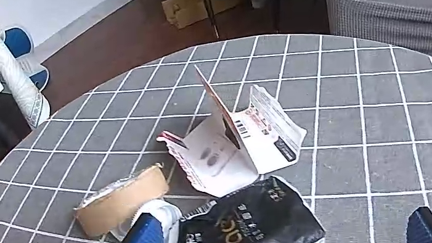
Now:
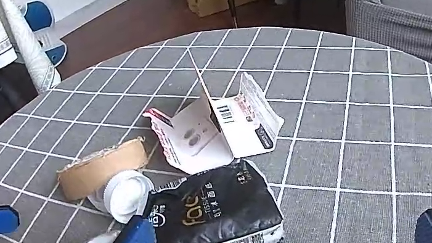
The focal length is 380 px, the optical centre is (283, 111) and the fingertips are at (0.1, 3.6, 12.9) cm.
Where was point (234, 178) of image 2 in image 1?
[266, 196]
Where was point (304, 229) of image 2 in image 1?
[344, 238]
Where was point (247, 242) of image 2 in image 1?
out of view
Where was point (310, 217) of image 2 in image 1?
[347, 225]
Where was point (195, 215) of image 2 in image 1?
[235, 240]
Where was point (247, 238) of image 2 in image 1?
out of view
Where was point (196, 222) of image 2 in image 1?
out of view
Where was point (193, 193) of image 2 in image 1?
[227, 216]
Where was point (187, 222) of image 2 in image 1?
out of view
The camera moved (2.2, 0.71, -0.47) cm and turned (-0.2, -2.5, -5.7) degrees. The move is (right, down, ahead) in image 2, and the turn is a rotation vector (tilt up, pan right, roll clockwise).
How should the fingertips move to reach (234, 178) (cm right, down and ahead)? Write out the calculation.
In image 1: (266, 196)
Lens distortion: small
Corrected for the turn = (266, 196) rotated by (0.2, 2.5, 5.7) degrees = (274, 193)
Disparity in x = 274 - 234 = 40 px
Pixels from centre = 274 - 283 = -9 px
Depth = (focal length × move right - pixels from centre × move ahead) / disparity = (380 × 2.2 - (-9) × (-0.47)) / 40 = (836 - 4.23) / 40 = 831.77 / 40 = 20.8 cm
Right of the camera = (x - centre x) × depth / focal length = (234 - 283) × 20.8 / 380 = -2.7 cm
Down from the camera = (y - centre y) × depth / focal length = (178 - 111) × 20.8 / 380 = 3.7 cm
Offset = (right, down, depth) - fingertips = (-2.7, 3.7, 20.8) - (0.1, 3.6, 12.9) = (-2.8, 0.1, 7.9) cm
Is that point where the fingertips would close? no
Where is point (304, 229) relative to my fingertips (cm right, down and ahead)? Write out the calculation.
In image 1: (344, 238)
Lens distortion: small
Corrected for the turn = (344, 238) rotated by (0.2, 2.5, 5.7) degrees = (348, 244)
Disparity in x = 348 - 304 = 44 px
Pixels from centre = 348 - 283 = 65 px
Depth = (focal length × move right - pixels from centre × move ahead) / disparity = (380 × 2.2 - 65 × (-0.47)) / 44 = (836 - (-30.55)) / 44 = 866.55 / 44 = 19.7 cm
Right of the camera ≈ 1.1 cm
Down from the camera ≈ 6.3 cm
Offset = (right, down, depth) - fingertips = (1.1, 6.3, 19.7) - (0.1, 3.6, 12.9) = (1.0, 2.7, 6.8) cm
Is that point where the fingertips would close? no
